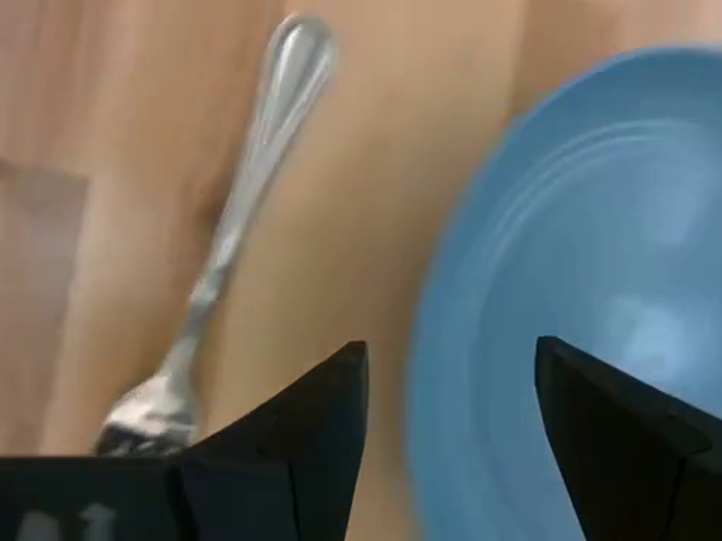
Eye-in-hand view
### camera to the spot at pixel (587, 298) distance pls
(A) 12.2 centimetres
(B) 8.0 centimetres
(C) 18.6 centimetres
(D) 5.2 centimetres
C

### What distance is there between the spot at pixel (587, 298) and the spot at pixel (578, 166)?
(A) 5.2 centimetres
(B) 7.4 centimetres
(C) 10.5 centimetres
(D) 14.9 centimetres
A

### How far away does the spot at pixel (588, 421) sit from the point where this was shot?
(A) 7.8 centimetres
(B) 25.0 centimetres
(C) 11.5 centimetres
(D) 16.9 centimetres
A

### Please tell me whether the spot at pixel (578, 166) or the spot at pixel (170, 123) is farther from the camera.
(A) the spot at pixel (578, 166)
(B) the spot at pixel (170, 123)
A

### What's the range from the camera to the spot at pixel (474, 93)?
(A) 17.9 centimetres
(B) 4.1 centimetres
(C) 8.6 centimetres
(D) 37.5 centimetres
A

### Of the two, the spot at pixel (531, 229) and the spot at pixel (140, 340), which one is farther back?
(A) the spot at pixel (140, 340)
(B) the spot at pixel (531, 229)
B

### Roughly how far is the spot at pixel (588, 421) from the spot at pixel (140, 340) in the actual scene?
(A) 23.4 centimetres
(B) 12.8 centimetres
B

